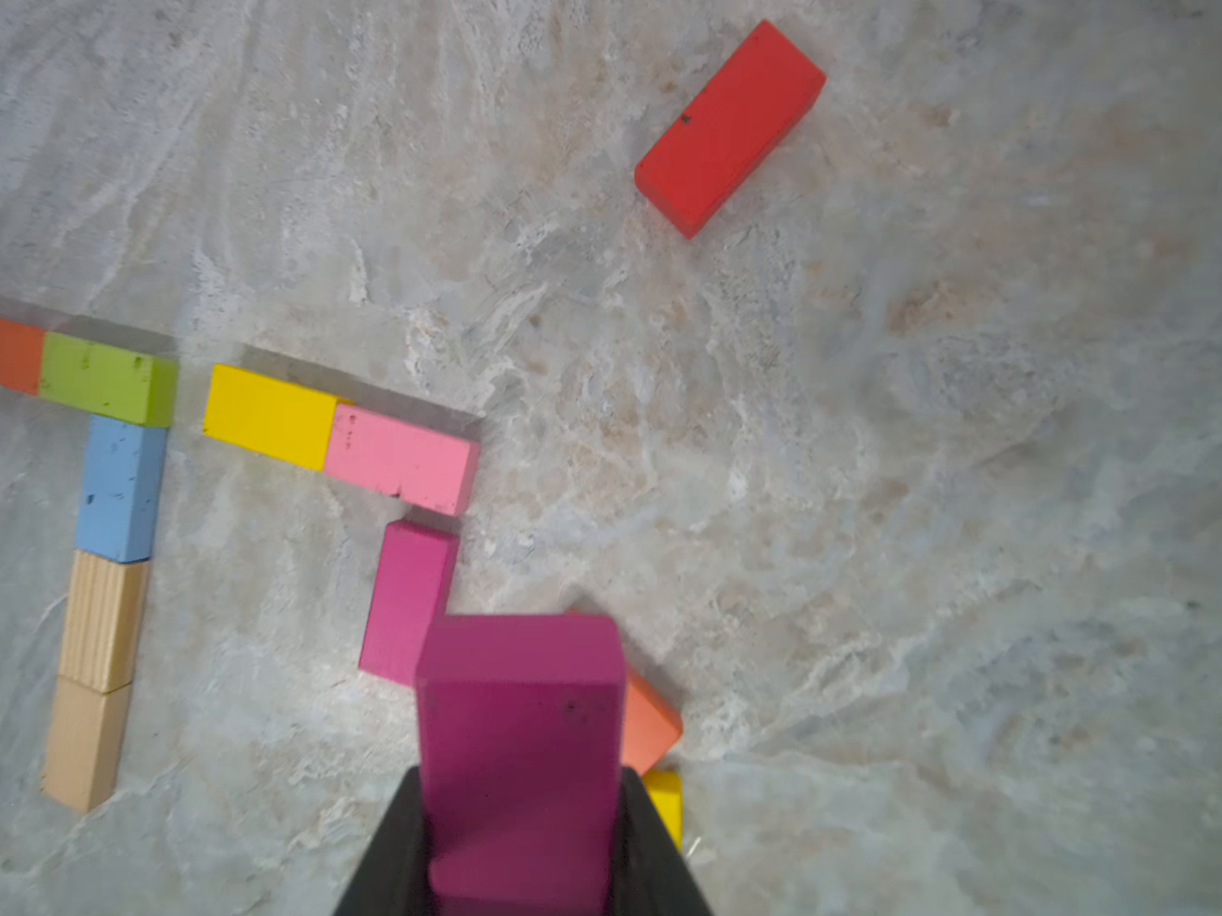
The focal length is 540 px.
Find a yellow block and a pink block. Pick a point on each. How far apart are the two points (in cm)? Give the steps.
Yellow block: pixel (274, 417), depth ≈ 23.5 cm
Pink block: pixel (404, 460), depth ≈ 22.3 cm
Offset across the image ≈ 6.1 cm
Depth offset = 23.5 − 22.3 = 1.2 cm
Total distance = √(offset across the image² + depth offset²) = √(6.1² + 1.2²) = 6.2 cm
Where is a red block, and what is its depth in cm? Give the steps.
Position in the image: (756, 99)
Edge pixels: (694, 99), (761, 160)
Apparent size = √((761 − 694)² + (160 − 99)²) = 91 px
Actual size ≈ 3.2 cm
Depth = focal length × actual size ÷ apparent size = 540 × 3.2 ÷ 91 = 19.0 cm
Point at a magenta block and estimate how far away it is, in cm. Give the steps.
Position in the image: (523, 680)
Edge pixels: (423, 793), (617, 793)
Apparent size = 617 − 423 = 194 px
Actual size ≈ 2.6 cm
Depth = focal length × actual size ÷ apparent size = 540 × 2.6 ÷ 194 = 7.2 cm
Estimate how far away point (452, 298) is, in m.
0.235
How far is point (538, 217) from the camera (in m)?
0.228
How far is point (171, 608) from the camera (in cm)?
26.6
